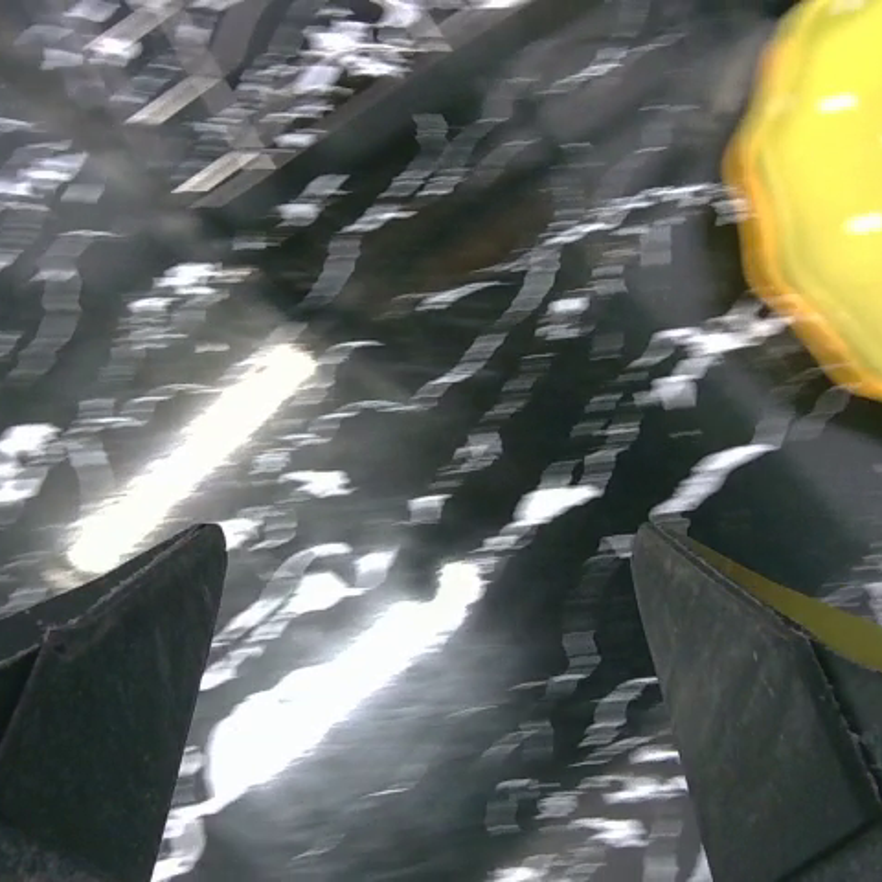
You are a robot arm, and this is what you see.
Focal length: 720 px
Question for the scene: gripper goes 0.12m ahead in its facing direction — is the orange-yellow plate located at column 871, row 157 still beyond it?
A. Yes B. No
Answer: A. Yes
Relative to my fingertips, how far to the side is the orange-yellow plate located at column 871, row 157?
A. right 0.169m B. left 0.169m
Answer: A. right 0.169m
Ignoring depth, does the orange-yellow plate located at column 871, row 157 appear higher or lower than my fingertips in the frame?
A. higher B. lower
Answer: A. higher
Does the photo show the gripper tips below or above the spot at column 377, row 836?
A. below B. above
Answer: B. above
